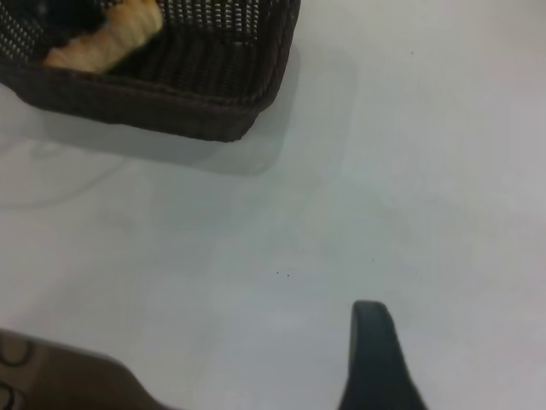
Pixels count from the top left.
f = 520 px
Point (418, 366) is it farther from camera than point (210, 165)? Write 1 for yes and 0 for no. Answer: 0
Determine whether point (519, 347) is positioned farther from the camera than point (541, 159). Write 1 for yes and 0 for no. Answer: 0
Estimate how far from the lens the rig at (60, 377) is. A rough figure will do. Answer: 17 inches.
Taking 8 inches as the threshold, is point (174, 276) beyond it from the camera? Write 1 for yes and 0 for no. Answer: 1
